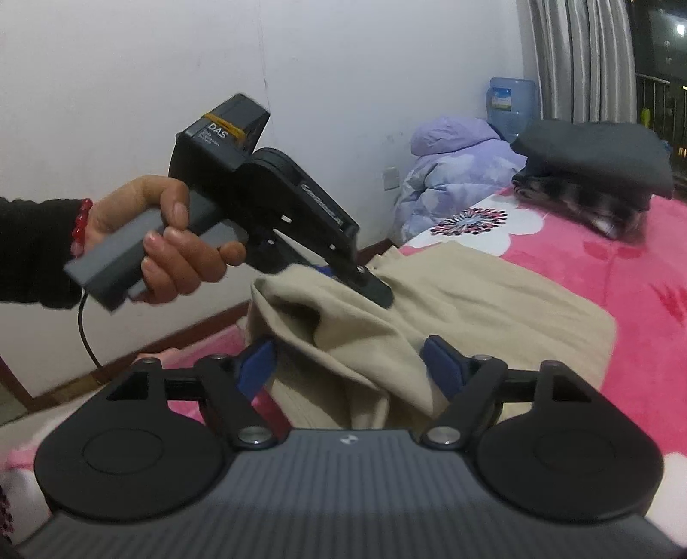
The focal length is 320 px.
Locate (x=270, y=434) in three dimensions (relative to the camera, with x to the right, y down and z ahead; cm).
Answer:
(-1.7, 3.2, 5.9)

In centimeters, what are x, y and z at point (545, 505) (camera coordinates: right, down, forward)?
(3.3, 3.8, 3.6)

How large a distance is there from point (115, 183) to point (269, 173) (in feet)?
2.85

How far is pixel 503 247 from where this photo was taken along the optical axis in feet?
1.45

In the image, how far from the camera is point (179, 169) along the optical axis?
0.20m

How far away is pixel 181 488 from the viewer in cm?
4.1

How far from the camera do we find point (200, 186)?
8.26 inches

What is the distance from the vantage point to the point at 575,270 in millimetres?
366

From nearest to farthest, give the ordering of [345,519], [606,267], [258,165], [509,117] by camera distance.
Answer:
1. [345,519]
2. [258,165]
3. [606,267]
4. [509,117]

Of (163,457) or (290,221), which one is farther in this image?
(290,221)

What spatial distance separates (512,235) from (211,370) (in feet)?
1.66

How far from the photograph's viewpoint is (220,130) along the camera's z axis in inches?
7.99

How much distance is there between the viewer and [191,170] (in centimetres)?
20.2

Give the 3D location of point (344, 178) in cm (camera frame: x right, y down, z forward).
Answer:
(-2.5, -37.8, 117.4)

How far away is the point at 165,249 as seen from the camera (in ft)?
0.58

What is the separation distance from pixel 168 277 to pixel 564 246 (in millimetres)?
513

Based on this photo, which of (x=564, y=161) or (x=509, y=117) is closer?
(x=564, y=161)

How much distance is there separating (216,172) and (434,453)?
210 mm

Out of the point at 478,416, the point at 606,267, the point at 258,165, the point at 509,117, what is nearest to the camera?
the point at 478,416

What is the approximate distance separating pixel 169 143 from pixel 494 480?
3.357 ft

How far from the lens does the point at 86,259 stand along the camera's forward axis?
0.490ft

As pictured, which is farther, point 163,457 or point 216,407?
point 216,407

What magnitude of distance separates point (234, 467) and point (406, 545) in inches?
1.32
